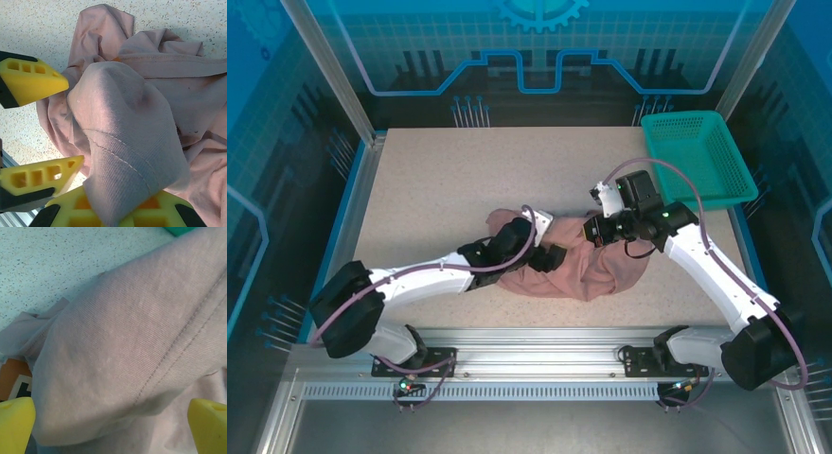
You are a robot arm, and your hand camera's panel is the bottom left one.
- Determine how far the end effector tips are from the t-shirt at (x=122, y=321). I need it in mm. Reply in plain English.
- 44 mm, roughly.
